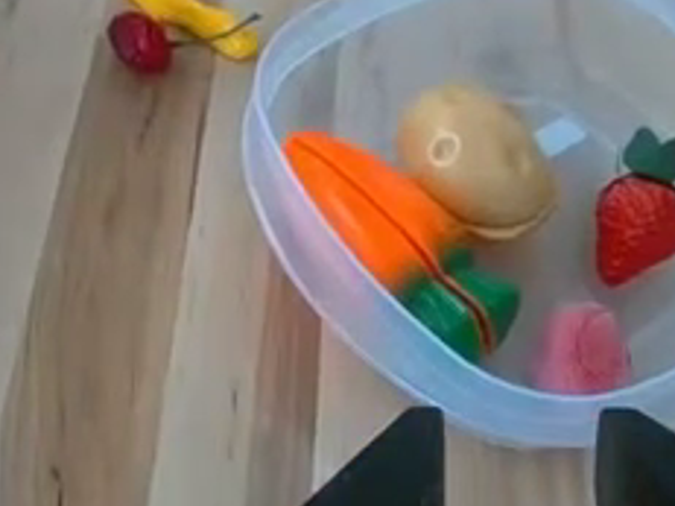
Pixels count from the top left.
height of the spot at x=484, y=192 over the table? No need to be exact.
Its height is 4 cm.
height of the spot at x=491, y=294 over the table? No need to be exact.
Its height is 3 cm.
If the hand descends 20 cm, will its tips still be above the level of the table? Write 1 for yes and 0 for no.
0
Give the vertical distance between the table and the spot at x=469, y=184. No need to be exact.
Its height is 4 cm.
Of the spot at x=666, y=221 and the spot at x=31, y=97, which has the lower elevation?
It's the spot at x=31, y=97.
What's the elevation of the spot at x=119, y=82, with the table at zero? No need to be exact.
It's 0 cm up.
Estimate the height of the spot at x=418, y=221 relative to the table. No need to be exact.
It's 4 cm up.
